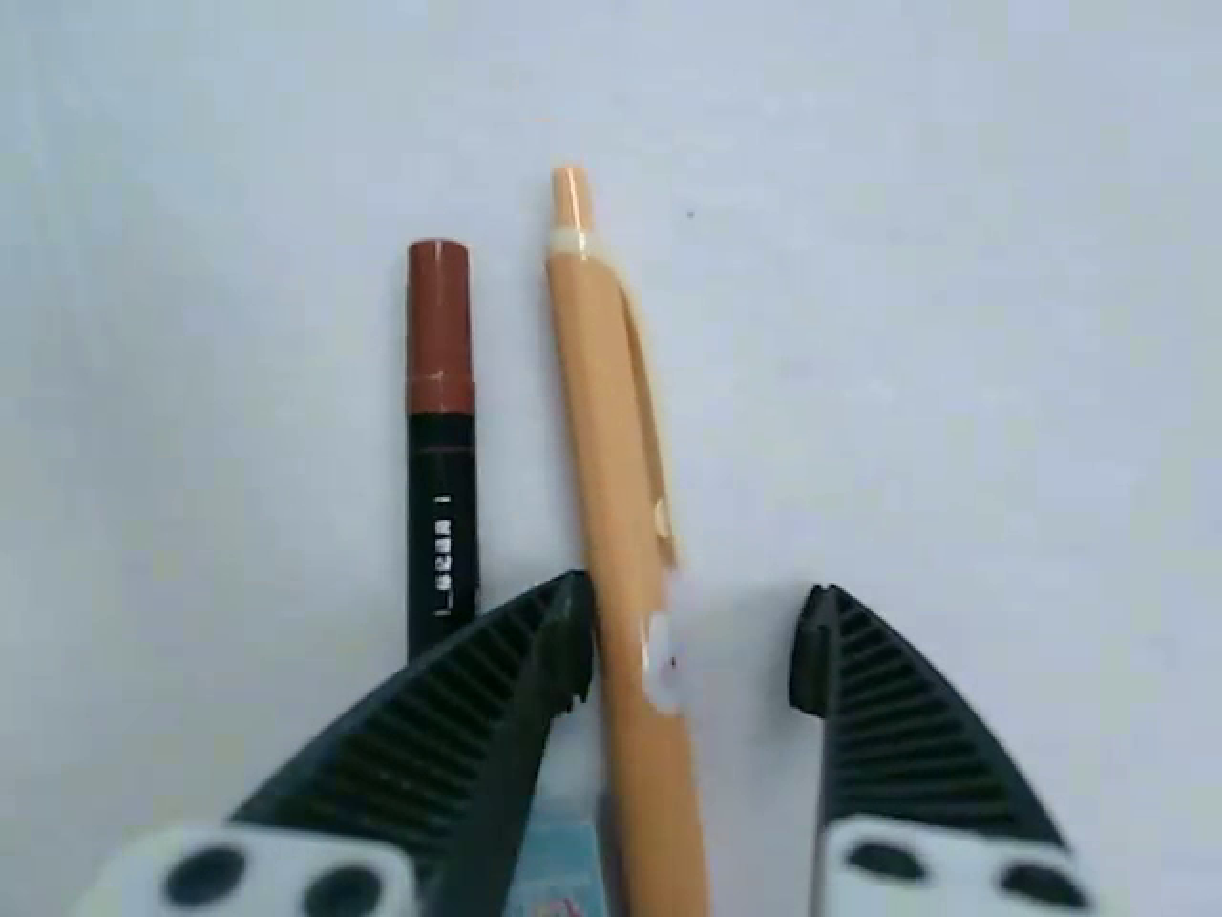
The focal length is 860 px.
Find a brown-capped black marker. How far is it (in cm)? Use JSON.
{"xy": [440, 461], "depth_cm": 14.0}
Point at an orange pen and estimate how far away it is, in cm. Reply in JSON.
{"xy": [617, 497], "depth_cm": 14.0}
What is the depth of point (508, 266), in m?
0.150
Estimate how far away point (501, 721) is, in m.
0.104
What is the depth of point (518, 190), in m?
0.150
